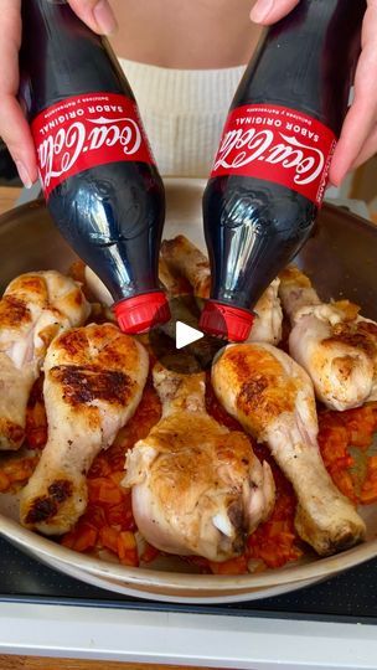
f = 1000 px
Prompt: What's the end-to-end length of the red bottle cap seen at [141, 312]?
[A] 14 mm
[B] 60 mm
[C] 7 mm
[D] 29 mm
Response: [D]

Prompt: distance the red bottle cap seen at [141, 312] and the coca-cola label seen at [277, 148]
[A] 118 mm
[B] 82 mm
Response: [A]

Prompt: Looking at this photo, what's the depth of the red bottle cap seen at [141, 312]?
[A] 2520 mm
[B] 544 mm
[C] 5423 mm
[D] 1171 mm
Response: [B]

